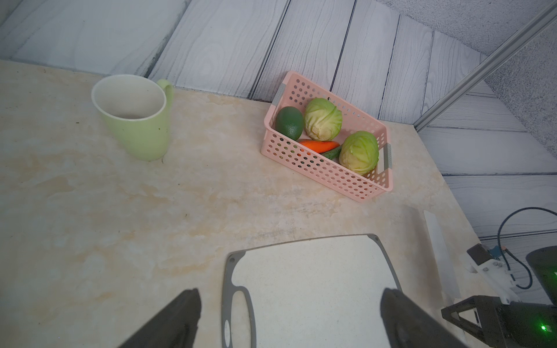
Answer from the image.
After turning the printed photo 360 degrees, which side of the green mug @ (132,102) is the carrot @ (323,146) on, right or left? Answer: right
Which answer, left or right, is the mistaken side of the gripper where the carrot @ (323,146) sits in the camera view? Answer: left
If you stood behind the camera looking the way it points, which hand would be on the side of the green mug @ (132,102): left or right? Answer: left
